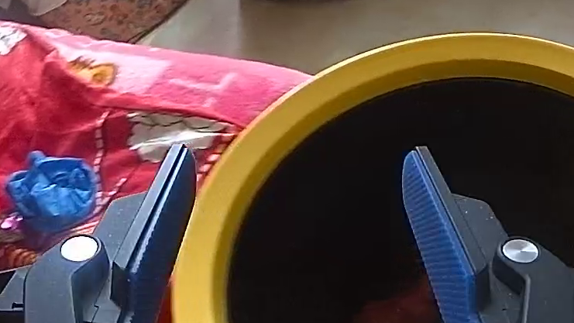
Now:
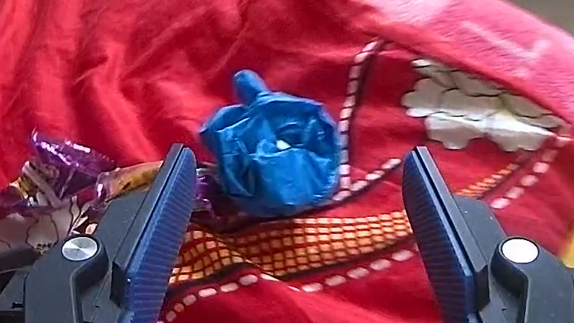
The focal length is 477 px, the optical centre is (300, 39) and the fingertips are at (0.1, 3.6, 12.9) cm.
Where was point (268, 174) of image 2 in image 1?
[39, 200]
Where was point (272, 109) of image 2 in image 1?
[45, 167]
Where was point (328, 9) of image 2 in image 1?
[80, 99]
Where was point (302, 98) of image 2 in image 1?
[66, 158]
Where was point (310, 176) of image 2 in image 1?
[73, 201]
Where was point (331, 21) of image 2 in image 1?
[83, 106]
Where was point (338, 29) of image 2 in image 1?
[88, 110]
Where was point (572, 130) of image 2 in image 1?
[236, 127]
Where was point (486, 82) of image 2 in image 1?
[174, 114]
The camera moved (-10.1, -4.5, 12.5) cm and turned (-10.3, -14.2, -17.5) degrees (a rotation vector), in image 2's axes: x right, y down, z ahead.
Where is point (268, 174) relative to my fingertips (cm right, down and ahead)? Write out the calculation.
Match in image 1: (39, 200)
Lens distortion: too large to triangulate
Depth ≈ 18.3 cm
Right of the camera = (x - centre x) · depth / focal length = (268 - 300) · 18.3 / 477 = -1.2 cm
Down from the camera = (y - centre y) · depth / focal length = (174 - 39) · 18.3 / 477 = 5.2 cm
From the fingertips = (right, down, depth) - fingertips = (-1.2, 5.2, 18.3) - (0.1, 3.6, 12.9) = (-1.3, 1.6, 5.4) cm
Is that point where the fingertips would close? no
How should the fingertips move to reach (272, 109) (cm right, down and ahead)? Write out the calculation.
Match in image 1: (45, 167)
Lens distortion: too large to triangulate
Depth ≈ 21.4 cm
Right of the camera = (x - centre x) · depth / focal length = (272 - 300) · 21.4 / 477 = -1.3 cm
Down from the camera = (y - centre y) · depth / focal length = (109 - 39) · 21.4 / 477 = 3.1 cm
From the fingertips = (right, down, depth) - fingertips = (-1.3, 3.1, 21.4) - (0.1, 3.6, 12.9) = (-1.4, -0.5, 8.5) cm
Is that point where the fingertips would close? no
